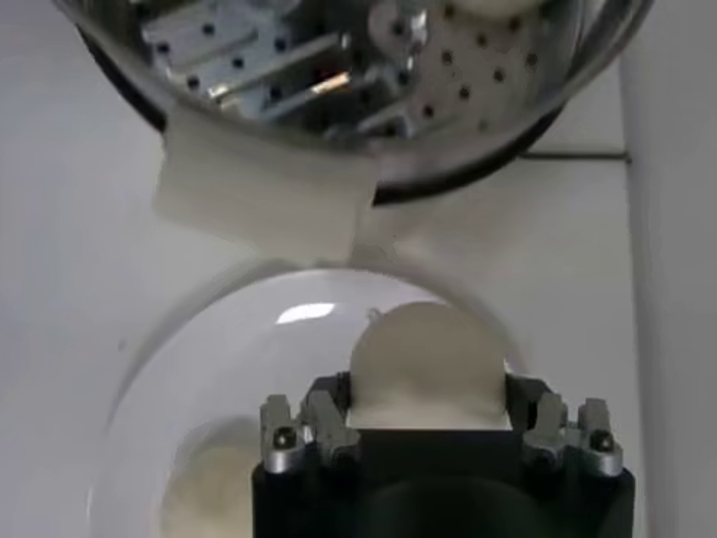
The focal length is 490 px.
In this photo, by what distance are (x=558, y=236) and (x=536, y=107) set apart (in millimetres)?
240

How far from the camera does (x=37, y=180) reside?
381 mm

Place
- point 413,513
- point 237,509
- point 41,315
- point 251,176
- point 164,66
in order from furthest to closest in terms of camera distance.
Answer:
point 41,315 > point 237,509 > point 164,66 > point 251,176 > point 413,513

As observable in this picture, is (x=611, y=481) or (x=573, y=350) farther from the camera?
(x=573, y=350)

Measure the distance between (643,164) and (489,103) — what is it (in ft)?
0.78

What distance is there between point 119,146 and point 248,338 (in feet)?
0.59

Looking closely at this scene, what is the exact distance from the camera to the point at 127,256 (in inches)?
14.77

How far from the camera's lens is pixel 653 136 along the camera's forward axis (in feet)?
1.34

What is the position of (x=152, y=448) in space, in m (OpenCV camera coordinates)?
(-0.139, 0.122, 0.340)

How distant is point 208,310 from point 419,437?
0.755 feet

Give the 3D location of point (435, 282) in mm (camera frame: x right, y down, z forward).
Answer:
(63, 11, 388)

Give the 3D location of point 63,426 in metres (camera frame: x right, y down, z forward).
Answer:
(-0.202, 0.108, 0.351)

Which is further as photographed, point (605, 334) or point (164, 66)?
point (605, 334)

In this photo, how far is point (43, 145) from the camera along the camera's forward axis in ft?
1.27

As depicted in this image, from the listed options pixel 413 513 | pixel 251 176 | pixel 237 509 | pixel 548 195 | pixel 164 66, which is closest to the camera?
pixel 413 513

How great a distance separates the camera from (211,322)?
13.85 inches

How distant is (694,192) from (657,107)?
0.09 meters

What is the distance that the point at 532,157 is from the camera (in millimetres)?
416

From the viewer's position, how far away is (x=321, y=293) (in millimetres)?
366

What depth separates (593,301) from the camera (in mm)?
395

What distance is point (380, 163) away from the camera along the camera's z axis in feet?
0.68

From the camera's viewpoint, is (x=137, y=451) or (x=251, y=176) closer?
(x=251, y=176)

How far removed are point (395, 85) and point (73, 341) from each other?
285mm
